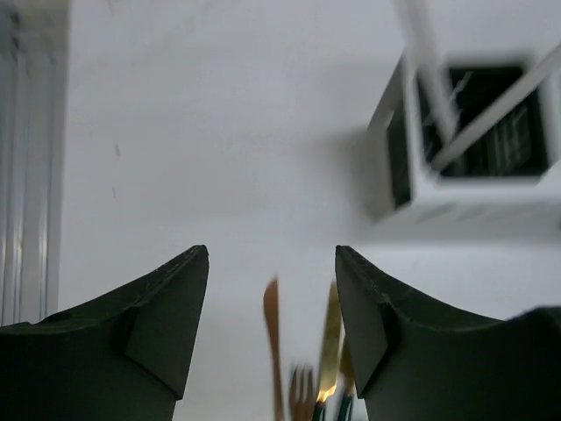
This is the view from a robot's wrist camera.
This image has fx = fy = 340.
Which direction should a lid resting on the dark green handle located at (x=345, y=407) be shifted in the image to cover the white stick located at (x=529, y=82) instead, right or left? -> right
Which way should the gripper drift, right or left, to steer clear of the white stick located at (x=529, y=82)? -> left
Which would a lidar pulse from the camera bounce back from sooner: the copper spoon located at (x=272, y=291) or the white stick located at (x=529, y=82)? -> the white stick
